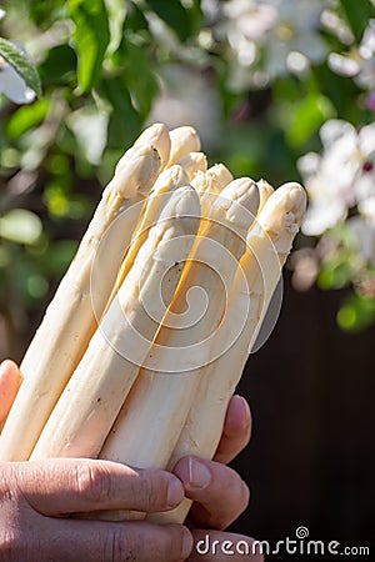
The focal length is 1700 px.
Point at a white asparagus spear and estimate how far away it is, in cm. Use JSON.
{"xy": [243, 339], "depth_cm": 70.4}
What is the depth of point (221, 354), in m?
0.705
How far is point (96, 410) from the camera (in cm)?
69.0
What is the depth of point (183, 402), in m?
0.695
